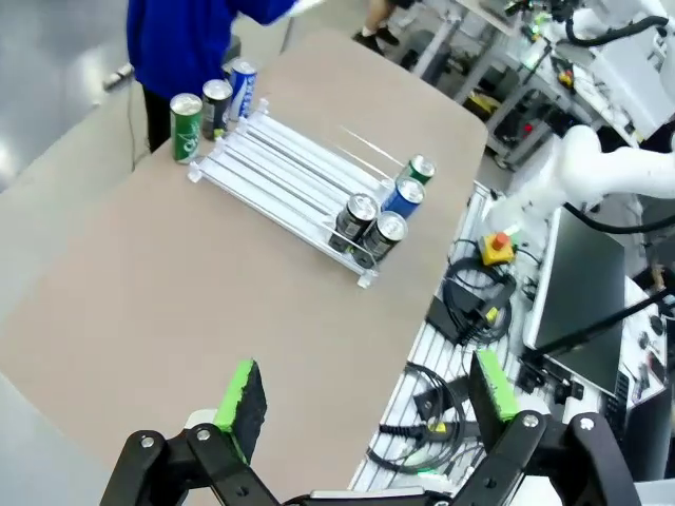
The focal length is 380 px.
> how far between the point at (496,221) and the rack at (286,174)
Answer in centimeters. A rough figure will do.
Looks like 63 cm.
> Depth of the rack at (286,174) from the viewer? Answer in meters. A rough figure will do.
Roughly 0.71 m from the viewpoint.
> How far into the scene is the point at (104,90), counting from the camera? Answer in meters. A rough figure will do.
Depth: 1.73 m.
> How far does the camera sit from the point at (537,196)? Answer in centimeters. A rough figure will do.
The point at (537,196) sits about 88 cm away.
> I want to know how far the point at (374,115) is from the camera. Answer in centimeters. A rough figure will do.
Roughly 89 cm from the viewpoint.
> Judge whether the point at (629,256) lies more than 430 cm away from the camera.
No
